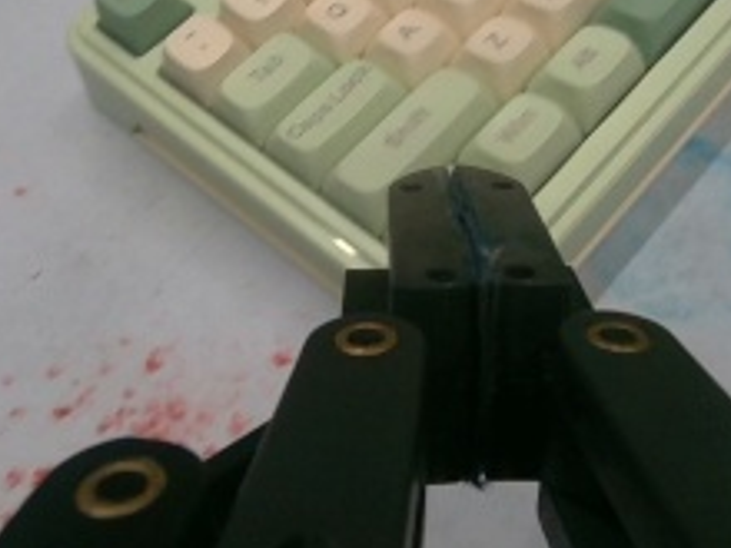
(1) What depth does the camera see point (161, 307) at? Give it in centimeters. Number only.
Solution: 18.4
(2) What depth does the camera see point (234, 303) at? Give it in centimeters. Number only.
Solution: 17.9
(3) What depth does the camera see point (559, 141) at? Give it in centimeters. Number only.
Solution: 14.9
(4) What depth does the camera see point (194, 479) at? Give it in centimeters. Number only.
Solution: 6.4
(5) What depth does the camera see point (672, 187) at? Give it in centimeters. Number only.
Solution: 16.7
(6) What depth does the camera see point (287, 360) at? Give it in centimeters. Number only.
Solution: 16.9
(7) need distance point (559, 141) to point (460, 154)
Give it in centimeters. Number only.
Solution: 2.1
